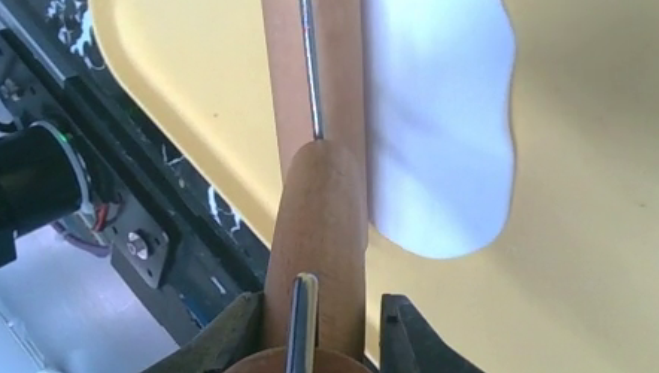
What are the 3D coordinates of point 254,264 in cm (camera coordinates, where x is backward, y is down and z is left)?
(-35.3, 4.3, 4.1)

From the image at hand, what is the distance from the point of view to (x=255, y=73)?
10.84 inches

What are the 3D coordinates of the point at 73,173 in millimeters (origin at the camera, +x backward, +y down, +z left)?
(-420, -7, 163)

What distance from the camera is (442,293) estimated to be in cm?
25.0

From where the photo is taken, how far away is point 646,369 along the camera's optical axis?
0.197 meters

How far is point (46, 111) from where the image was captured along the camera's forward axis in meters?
0.441

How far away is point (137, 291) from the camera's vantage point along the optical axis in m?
0.479

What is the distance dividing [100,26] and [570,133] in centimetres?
24.4

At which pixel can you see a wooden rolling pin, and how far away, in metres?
(309, 30), 0.197 metres

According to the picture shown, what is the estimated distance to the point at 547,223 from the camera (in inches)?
7.97

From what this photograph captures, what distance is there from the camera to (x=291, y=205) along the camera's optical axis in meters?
0.167

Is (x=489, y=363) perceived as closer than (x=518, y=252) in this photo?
No

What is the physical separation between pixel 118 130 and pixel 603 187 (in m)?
0.301

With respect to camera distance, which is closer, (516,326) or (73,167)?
(516,326)

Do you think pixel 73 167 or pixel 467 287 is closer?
pixel 467 287

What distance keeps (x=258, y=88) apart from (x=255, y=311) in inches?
6.54

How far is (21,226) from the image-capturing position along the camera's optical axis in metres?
0.403

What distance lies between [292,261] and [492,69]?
0.092m
